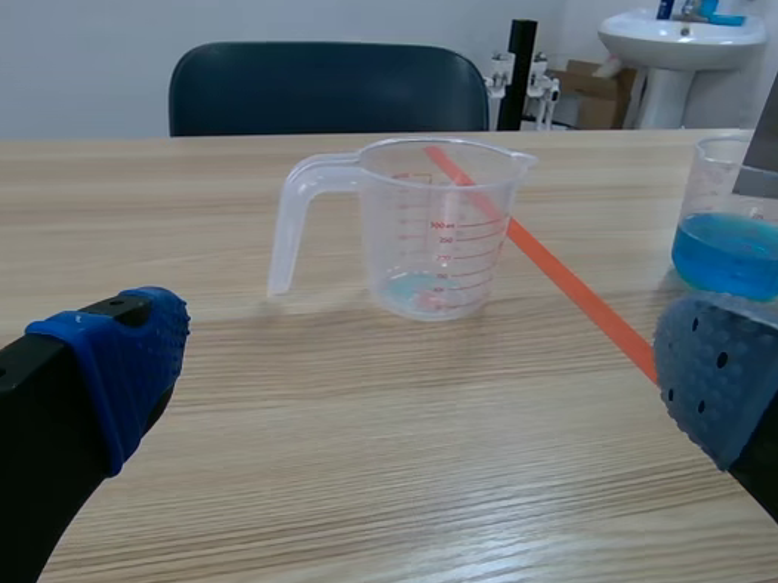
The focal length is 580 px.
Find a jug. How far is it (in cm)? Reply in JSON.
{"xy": [438, 196], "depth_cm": 27.8}
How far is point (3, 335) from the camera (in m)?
0.31
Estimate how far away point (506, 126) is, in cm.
204.9
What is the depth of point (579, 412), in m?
0.28
